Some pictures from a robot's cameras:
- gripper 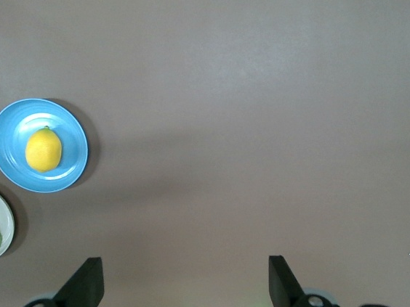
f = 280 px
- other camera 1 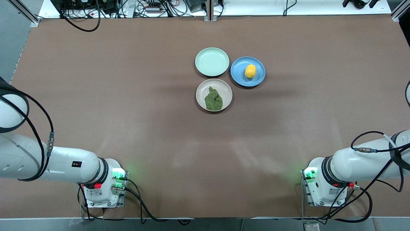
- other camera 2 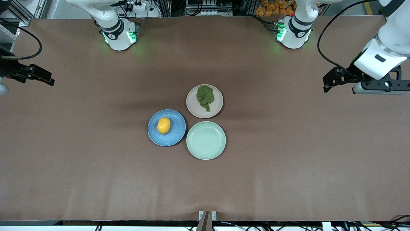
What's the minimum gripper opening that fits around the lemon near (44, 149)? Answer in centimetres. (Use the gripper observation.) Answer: 7.0 centimetres
